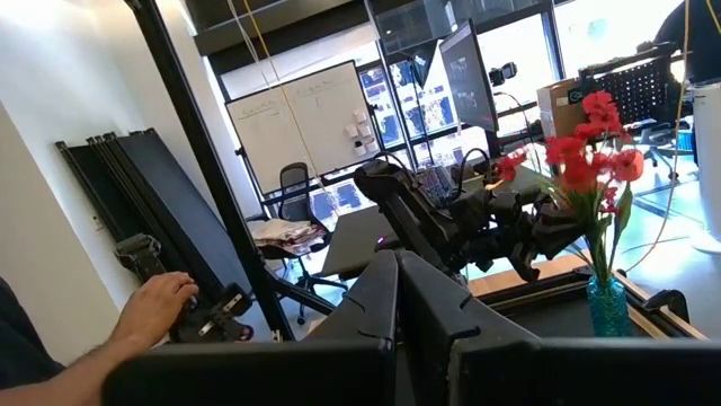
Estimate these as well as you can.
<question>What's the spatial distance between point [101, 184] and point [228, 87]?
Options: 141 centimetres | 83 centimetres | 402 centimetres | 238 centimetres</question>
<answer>141 centimetres</answer>
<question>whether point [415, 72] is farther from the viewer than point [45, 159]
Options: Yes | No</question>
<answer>Yes</answer>
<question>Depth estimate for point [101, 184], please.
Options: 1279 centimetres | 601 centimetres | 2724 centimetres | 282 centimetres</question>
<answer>282 centimetres</answer>
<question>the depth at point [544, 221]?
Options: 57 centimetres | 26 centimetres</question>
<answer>57 centimetres</answer>
